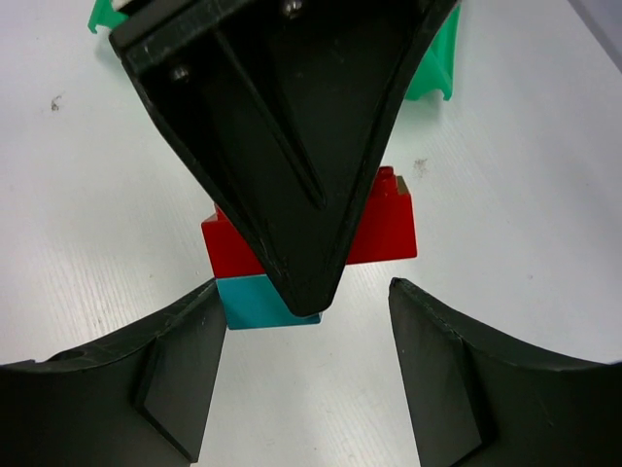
Query: If the cyan lego at (254, 304) slid steadily rightward across the picture while the red lego at (385, 233) stayed put, would their side-to-side gap shrink at first?
1: yes
2: no
Result: 1
Query: If a robot sorting these two by position mixed up its rule and ordered them left-to-right instead of right-to-left, which comes first, the cyan lego at (254, 304) or the red lego at (385, 233)?
1: the red lego
2: the cyan lego
Result: 2
Query: Turn the image a quarter turn counterclockwise. Which of the cyan lego at (254, 304) or the red lego at (385, 233) would then be further right?
1: the red lego
2: the cyan lego
Result: 2
